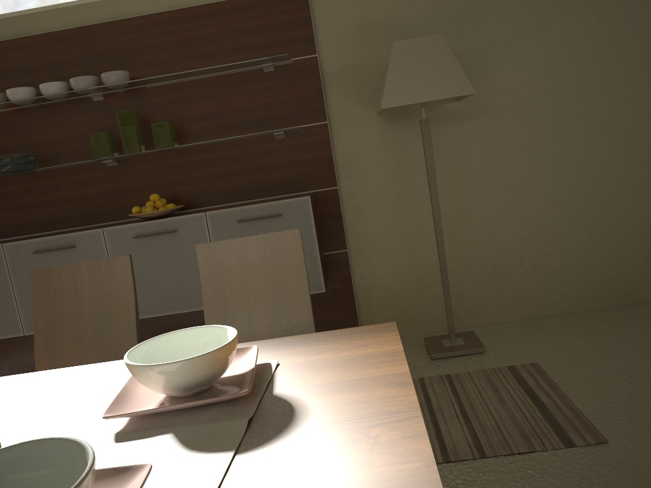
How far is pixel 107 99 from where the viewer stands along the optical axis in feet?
11.5

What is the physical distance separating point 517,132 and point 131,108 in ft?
7.87

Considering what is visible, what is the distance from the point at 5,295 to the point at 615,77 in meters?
3.90

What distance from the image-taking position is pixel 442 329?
3695mm

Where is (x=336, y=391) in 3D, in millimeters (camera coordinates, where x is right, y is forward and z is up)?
(21, 1080, -283)

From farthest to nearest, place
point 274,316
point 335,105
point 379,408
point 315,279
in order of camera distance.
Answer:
point 335,105 → point 315,279 → point 274,316 → point 379,408

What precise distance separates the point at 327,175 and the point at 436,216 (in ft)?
2.42

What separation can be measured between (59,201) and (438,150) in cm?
244

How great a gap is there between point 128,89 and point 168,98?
0.81ft

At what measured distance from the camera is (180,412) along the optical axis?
43.1 inches

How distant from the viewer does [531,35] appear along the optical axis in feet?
11.1

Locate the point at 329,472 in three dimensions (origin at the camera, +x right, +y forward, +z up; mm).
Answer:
(6, 807, -327)

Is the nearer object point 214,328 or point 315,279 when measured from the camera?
point 214,328

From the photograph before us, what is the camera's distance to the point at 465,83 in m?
2.93

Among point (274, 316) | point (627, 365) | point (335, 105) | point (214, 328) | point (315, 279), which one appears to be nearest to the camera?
point (214, 328)

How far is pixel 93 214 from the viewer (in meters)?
3.63

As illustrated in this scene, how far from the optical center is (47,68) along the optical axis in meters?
3.50

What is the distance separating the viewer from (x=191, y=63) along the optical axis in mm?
3456

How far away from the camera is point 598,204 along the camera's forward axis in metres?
3.53

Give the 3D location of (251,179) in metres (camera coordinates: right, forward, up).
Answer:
(-0.47, 3.55, 0.41)

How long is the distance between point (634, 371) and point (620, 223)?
118cm

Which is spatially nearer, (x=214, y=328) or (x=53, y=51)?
(x=214, y=328)

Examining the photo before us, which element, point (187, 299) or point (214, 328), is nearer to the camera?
point (214, 328)
